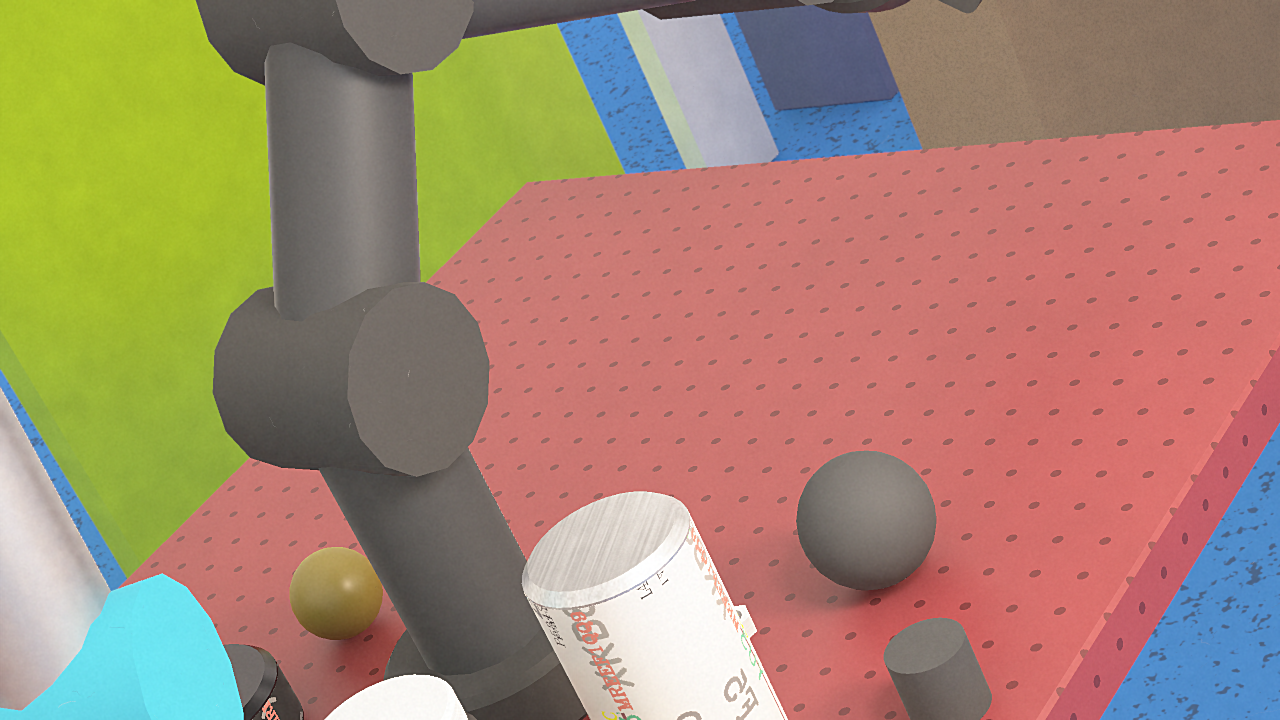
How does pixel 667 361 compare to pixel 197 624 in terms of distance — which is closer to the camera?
pixel 197 624

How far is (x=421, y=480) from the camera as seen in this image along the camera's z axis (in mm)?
1035

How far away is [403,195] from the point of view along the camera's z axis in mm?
1024

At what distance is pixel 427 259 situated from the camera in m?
2.862

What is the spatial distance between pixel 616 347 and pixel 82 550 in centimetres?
49.6

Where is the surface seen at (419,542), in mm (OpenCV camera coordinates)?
(-88, 73, 1045)

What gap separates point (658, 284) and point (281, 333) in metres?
0.409

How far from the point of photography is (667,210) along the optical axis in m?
1.477

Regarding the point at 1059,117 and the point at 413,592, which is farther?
the point at 1059,117

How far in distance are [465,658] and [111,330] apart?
153.0cm

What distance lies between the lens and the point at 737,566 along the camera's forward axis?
1.130m

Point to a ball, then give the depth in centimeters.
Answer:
[335, 593], 118.6 centimeters

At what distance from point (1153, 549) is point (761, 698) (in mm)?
175

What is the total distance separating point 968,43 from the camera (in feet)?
7.642

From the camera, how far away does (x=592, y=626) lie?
36.38 inches

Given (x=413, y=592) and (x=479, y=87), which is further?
(x=479, y=87)

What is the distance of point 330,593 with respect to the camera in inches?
46.70

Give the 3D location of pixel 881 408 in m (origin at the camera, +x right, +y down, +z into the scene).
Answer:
(0.110, 0.022, 1.195)
